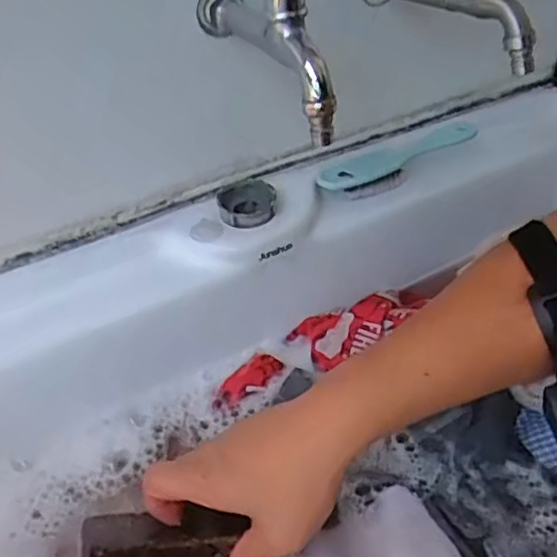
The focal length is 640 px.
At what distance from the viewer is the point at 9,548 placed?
0.455 meters

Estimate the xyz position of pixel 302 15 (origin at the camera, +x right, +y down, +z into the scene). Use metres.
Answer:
(0.015, -0.167, 0.401)

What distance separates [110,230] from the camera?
1.793ft

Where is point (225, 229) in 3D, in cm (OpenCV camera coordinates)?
(-4.5, -4.2, 54.2)

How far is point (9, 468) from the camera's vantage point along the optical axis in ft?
1.665

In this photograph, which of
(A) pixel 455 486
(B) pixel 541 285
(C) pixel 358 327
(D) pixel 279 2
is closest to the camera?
(B) pixel 541 285

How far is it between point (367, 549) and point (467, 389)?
14.2 centimetres

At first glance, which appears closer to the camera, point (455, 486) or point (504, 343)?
point (504, 343)

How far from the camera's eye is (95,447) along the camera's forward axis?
0.520 m

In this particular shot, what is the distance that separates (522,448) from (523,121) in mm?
369

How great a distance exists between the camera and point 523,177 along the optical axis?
649 millimetres

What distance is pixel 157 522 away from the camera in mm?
441

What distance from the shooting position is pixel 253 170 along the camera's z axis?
1.933ft

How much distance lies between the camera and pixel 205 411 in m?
0.538

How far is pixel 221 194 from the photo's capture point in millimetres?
552

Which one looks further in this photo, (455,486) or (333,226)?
(333,226)

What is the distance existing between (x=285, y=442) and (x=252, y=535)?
0.241 ft

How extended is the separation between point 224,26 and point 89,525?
0.372m

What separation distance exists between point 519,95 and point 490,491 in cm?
45.1

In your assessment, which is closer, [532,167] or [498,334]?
[498,334]

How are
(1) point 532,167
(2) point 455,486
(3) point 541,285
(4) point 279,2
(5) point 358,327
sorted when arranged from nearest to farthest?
1. (3) point 541,285
2. (4) point 279,2
3. (2) point 455,486
4. (5) point 358,327
5. (1) point 532,167

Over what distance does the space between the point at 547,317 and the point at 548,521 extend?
0.181 metres

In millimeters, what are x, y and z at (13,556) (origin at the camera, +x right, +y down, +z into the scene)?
(-183, 191, 448)
